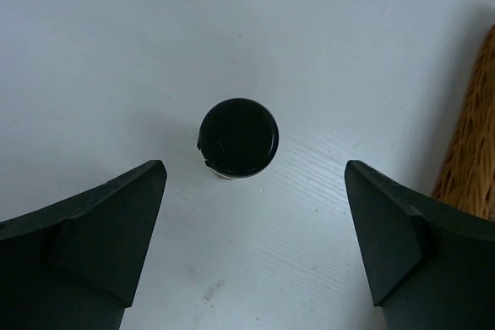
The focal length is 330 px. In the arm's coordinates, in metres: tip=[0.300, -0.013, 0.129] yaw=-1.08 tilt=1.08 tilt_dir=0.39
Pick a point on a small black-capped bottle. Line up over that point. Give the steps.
Small black-capped bottle: at (237, 144)
Spot straight below the gripper: (248, 170)
Error right in the picture ≈ -0.005 m
Error up in the picture ≈ 0.013 m
Picture right, in the arm's axes = (cos(yaw), sin(yaw)) = (cos(-1.08), sin(-1.08)) = (0.471, -0.882)
Picture up, in the arm's axes = (-sin(yaw), cos(yaw)) = (0.882, 0.471)
Move = error right * picture right + error up * picture up = -0.005 * (0.471, -0.882) + 0.013 * (0.882, 0.471) = (0.009, 0.011) m
New position = tip + move = (0.300, -0.013) + (0.009, 0.011) = (0.309, -0.002) m
Length of the move = sqrt(0.009^2 + 0.011^2) = 0.014 m
Lined up before the move (within 0.02 m)? 0.014 < 0.02, so yes
